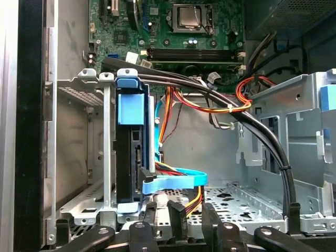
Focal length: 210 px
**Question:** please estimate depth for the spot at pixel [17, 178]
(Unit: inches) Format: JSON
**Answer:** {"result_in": 6.0}

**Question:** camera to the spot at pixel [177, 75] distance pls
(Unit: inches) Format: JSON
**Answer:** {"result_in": 10.4}

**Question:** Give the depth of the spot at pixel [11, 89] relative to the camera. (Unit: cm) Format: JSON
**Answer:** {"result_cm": 32.3}

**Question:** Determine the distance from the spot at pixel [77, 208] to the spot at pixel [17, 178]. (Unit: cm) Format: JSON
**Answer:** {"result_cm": 5.5}

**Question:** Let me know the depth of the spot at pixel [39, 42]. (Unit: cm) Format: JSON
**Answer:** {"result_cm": 15.7}

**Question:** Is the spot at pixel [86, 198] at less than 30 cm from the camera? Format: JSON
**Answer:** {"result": true}

